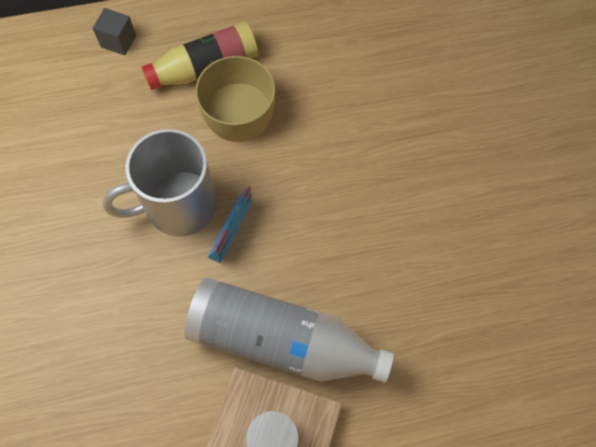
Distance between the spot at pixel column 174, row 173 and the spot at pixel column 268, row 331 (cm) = 23.4
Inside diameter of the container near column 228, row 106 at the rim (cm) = 8.6
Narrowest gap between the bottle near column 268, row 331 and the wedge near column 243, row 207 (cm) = 2.8
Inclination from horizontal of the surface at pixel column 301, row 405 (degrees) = 0
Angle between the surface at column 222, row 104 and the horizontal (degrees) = 0
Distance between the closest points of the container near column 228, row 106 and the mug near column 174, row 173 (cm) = 4.8
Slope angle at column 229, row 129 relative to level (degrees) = 88
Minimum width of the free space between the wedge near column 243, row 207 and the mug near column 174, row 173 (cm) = 1.6
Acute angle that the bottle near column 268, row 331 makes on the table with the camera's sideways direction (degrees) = 17
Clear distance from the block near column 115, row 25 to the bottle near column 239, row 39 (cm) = 4.3
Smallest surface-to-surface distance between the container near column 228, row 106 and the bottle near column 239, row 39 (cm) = 1.1
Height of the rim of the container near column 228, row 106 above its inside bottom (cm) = 4.8
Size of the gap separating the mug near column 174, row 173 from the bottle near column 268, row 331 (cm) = 6.5
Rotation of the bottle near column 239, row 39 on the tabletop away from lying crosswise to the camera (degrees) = 25
